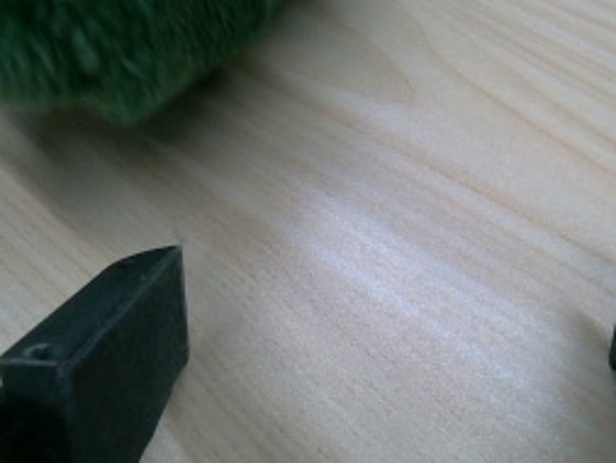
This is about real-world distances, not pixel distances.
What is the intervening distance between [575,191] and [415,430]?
65mm

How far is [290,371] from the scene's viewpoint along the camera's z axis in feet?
0.333

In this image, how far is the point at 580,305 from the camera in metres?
0.103

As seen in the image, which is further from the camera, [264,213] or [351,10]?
[351,10]

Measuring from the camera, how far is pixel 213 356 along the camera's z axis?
0.104 meters

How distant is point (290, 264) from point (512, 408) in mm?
52

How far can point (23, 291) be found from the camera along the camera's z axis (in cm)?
11.4

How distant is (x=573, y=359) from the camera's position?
3.86 inches

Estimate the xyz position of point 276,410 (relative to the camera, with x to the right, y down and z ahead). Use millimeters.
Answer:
(-6, 33, 98)

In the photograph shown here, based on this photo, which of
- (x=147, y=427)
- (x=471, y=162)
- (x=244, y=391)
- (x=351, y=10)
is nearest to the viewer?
(x=147, y=427)

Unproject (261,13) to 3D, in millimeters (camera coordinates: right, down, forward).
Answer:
(-10, -50, 122)

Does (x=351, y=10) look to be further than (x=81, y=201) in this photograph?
Yes

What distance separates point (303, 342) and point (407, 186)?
43mm

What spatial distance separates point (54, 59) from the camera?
92 mm

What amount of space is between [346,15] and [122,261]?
0.102m

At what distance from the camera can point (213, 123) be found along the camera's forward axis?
133mm

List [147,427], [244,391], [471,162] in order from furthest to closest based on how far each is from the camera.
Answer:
[471,162], [244,391], [147,427]

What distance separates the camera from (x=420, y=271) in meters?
0.110

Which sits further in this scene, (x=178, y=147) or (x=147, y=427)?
(x=178, y=147)

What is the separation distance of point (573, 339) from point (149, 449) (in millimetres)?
82

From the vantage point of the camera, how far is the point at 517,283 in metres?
0.107

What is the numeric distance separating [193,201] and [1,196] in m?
0.045

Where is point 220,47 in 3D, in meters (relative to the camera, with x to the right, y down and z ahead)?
(-0.019, -0.040, 0.118)
